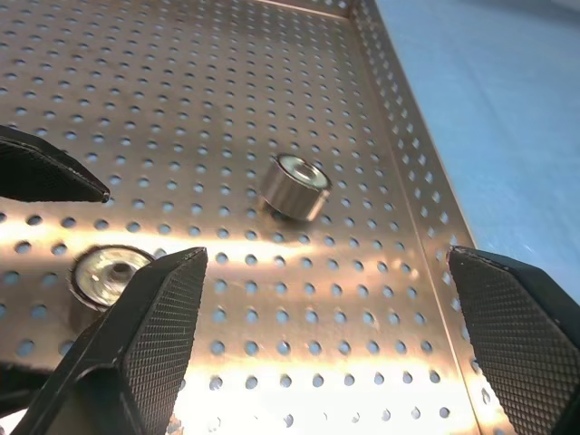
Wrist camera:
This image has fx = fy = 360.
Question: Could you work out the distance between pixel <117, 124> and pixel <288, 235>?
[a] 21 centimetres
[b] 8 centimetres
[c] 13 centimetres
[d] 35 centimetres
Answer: c

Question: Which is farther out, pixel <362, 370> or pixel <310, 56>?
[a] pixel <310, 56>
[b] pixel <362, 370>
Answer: a

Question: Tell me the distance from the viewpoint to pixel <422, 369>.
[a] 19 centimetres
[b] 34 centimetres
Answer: a

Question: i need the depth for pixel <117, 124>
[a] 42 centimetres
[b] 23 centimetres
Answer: b

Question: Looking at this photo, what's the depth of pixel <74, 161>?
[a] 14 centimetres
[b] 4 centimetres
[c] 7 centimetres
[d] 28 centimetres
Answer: a

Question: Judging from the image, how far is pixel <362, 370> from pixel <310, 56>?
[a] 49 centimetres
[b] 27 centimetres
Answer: b

